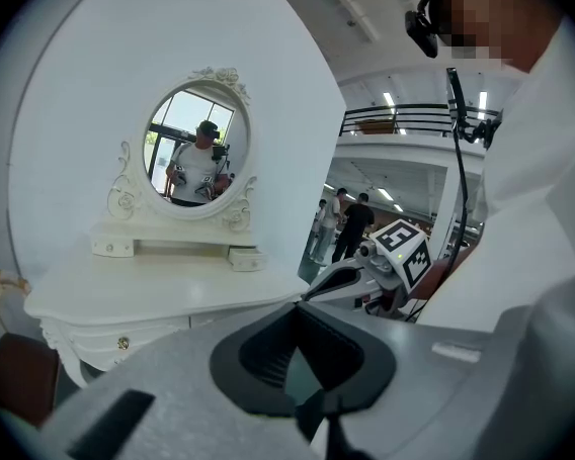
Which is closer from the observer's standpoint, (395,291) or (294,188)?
(395,291)

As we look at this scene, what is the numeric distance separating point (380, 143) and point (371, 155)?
31.5 cm

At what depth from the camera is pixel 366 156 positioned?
2.80m

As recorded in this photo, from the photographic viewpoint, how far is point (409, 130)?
7.852ft

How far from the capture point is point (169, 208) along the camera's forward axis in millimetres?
564

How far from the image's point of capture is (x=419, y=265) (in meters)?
0.17

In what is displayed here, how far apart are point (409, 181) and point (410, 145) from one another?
6.240 ft

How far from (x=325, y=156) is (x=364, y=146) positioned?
245.7 centimetres

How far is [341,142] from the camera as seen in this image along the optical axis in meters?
3.22

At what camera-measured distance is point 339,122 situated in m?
1.11

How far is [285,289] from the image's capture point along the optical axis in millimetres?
608

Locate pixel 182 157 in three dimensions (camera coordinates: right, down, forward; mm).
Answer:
(-464, -324, 564)

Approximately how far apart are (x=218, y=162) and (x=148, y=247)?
0.50 meters

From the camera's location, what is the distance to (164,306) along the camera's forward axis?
0.32 m

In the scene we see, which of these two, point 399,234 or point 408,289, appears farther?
point 399,234

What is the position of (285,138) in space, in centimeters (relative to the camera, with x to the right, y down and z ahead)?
(-1.0, -55.7, 84.0)

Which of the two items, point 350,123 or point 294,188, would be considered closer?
point 294,188
